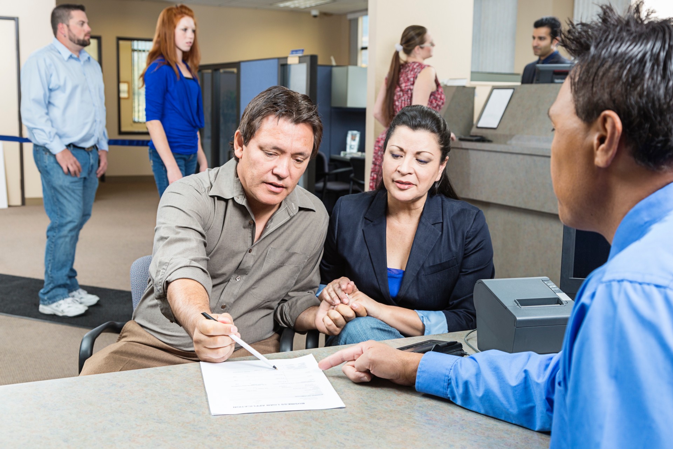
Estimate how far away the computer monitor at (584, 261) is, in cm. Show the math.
Opposite edges: (578, 229), (573, 299)
True span ≈ 18.1 cm
Span in pixels = √((578 - 573)² + (299 - 229)²) = 70 px
Focal length ≈ 590 px
Depth = focal length · true span / span in pixels = 590 · 18.1 / 70 = 152.6 cm
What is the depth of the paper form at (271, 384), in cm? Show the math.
Opposite edges: (205, 390), (329, 381)
True span ≈ 23.2 cm
Span in pixels = √((329 - 205)² + (390 - 381)²) = 124 px
Depth = focal length · true span / span in pixels = 590 · 23.2 / 124 = 110.4 cm
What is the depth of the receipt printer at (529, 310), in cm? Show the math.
Opposite edges: (473, 303), (574, 303)
True span ≈ 21.4 cm
Span in pixels = 574 - 473 = 101 px
Depth = focal length · true span / span in pixels = 590 · 21.4 / 101 = 125.0 cm
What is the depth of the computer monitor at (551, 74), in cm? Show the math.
Opposite edges: (535, 66), (573, 65)
True span ≈ 24.3 cm
Span in pixels = √((573 - 535)² + (66 - 65)²) = 38 px
Depth = focal length · true span / span in pixels = 590 · 24.3 / 38 = 377.3 cm
